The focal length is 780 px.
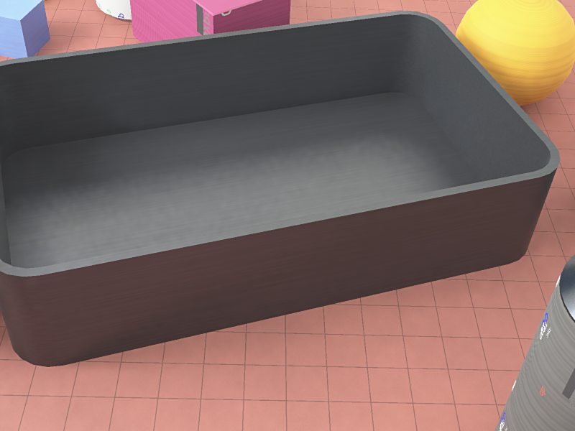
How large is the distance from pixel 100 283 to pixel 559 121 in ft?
1.16

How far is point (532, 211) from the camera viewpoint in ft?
1.38

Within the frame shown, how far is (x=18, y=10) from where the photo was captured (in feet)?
1.84

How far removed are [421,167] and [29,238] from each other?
242 millimetres

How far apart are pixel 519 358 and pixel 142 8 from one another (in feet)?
1.19

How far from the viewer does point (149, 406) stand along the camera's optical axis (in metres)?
0.37

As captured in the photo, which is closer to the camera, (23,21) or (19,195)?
(19,195)

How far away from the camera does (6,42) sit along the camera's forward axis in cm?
56.8

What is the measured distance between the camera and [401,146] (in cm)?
51.6

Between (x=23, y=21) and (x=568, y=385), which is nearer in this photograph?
(x=568, y=385)

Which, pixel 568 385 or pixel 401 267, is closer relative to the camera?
pixel 568 385

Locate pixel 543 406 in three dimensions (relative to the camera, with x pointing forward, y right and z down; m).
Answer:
(0.275, 0.090, 0.067)

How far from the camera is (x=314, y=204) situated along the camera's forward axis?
47.1 cm

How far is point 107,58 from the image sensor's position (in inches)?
18.58

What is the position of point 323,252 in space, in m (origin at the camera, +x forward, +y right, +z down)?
(0.387, 0.018, 0.018)

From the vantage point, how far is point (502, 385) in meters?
0.39

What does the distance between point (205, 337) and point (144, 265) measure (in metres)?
0.06

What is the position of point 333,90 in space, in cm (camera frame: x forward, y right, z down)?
(54.5, 3.2, -8.7)

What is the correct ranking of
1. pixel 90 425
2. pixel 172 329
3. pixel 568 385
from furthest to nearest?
pixel 172 329 → pixel 90 425 → pixel 568 385

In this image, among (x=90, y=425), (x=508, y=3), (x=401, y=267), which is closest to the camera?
(x=90, y=425)

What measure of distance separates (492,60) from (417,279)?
17.6 cm

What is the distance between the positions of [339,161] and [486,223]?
0.392 feet

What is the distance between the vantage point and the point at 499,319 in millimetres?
416
